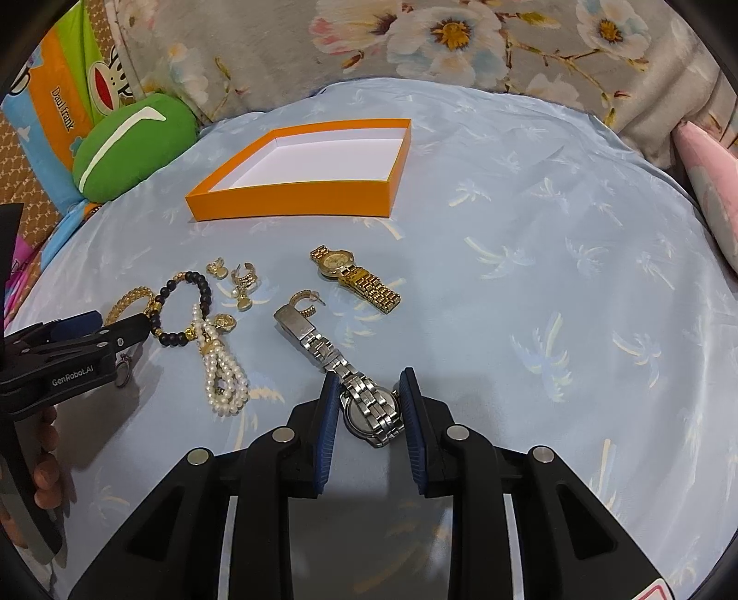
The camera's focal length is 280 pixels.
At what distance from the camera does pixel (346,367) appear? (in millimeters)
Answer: I'd estimate 129 mm.
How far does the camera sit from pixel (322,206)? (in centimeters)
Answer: About 21.4 cm from the camera.
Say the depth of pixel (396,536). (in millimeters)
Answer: It's about 85 mm away.
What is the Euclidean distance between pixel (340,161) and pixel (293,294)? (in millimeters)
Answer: Close to 208 mm.
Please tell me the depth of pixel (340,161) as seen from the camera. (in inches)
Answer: Estimated at 11.7 in.
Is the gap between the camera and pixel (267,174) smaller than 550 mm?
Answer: yep
